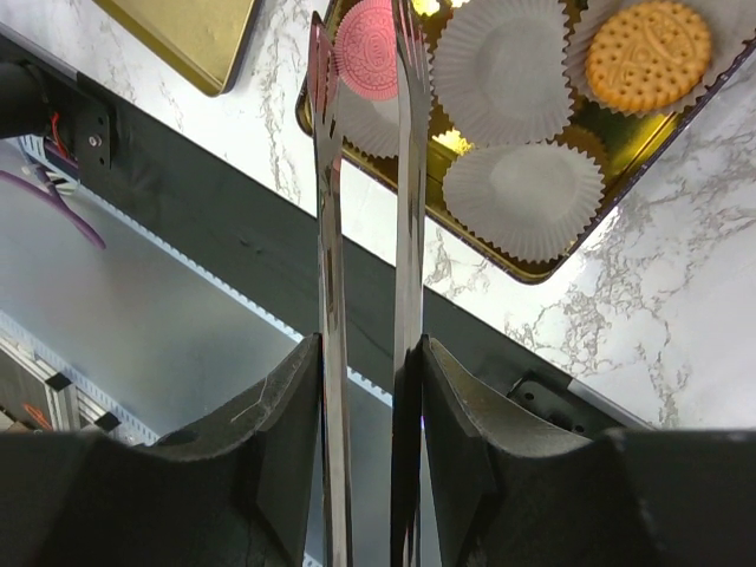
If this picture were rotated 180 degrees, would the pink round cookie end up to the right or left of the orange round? right
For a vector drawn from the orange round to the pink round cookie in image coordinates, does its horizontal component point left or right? left
